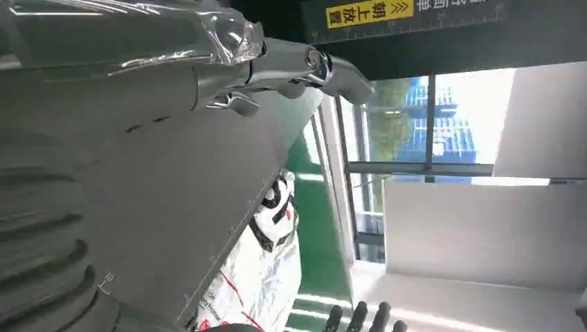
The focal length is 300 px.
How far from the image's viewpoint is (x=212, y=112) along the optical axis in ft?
1.148

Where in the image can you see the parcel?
[266,277]

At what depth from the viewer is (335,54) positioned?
13.56 inches

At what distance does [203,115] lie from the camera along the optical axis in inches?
13.13

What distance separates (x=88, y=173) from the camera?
8.12 inches

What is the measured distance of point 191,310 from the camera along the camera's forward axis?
30.3 centimetres
